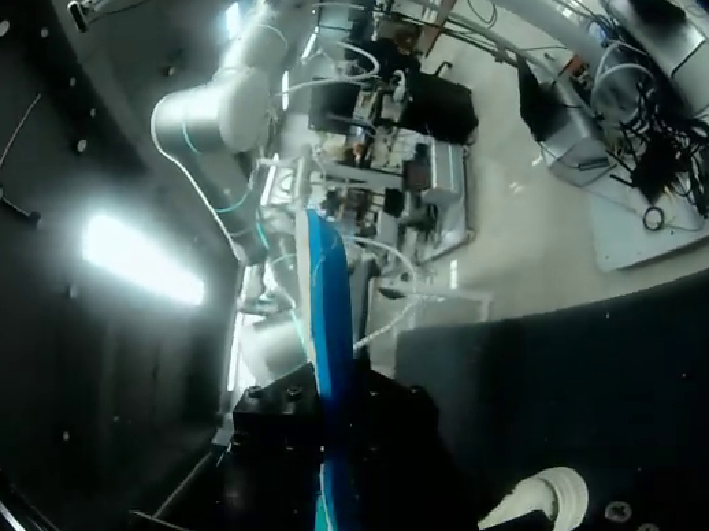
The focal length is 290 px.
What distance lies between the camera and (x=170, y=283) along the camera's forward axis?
2838 millimetres

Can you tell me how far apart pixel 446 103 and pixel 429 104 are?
0.163 meters

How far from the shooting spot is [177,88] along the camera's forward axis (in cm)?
279.1

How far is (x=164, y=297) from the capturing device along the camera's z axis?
3.565 meters

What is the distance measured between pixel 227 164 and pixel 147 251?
8.092 ft

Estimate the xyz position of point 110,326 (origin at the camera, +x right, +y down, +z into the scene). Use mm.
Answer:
(-2592, 682, 2225)

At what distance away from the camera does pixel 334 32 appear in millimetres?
4620

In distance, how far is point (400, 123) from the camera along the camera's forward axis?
6.365 feet

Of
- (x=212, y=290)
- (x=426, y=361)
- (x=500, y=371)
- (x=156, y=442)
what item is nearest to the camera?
(x=500, y=371)

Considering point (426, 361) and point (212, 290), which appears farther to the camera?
point (212, 290)

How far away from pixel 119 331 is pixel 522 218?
396.3cm

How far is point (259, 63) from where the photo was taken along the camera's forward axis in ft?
1.291

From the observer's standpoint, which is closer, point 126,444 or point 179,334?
point 126,444

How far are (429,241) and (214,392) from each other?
5.546 meters

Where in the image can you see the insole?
[329, 333]

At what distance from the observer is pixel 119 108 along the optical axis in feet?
5.215

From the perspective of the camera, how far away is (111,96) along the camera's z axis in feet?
4.651

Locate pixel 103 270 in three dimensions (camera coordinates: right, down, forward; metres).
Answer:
(-2.551, 0.070, 2.129)
